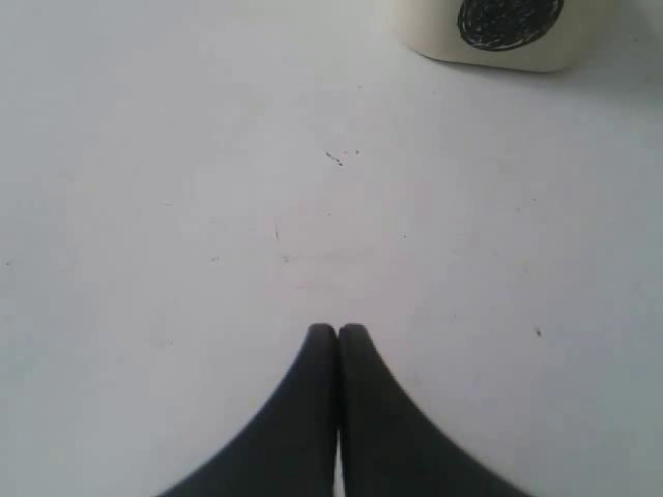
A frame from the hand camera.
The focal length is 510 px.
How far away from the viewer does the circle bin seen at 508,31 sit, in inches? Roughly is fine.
14 inches.
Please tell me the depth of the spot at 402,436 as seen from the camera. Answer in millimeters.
73 millimeters.
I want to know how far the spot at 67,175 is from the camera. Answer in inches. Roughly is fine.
11 inches.
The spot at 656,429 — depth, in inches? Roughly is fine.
9 inches.
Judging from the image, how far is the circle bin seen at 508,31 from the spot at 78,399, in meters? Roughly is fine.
0.34 meters.
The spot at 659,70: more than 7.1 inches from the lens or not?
Yes.
